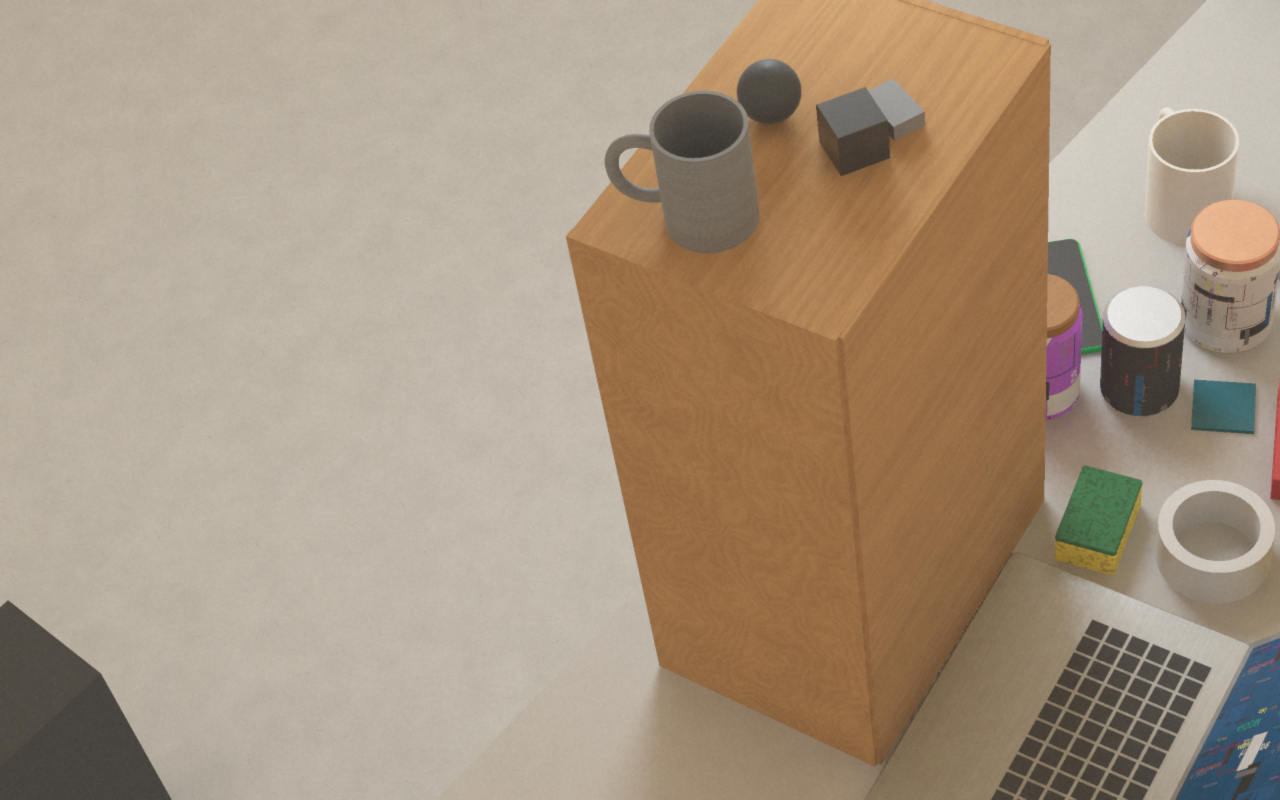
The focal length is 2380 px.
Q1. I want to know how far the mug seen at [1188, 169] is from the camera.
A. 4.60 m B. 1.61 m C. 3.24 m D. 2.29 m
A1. D

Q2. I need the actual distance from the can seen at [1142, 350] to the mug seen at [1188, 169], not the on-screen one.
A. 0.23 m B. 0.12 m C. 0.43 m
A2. A

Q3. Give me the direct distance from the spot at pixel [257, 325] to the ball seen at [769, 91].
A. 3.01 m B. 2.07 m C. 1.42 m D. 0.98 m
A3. B

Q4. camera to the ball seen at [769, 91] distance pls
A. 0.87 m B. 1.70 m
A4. B

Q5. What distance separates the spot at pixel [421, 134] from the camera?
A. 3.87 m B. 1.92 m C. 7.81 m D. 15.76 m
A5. A

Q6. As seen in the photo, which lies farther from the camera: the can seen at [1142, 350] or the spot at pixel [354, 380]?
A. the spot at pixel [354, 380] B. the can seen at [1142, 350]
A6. A

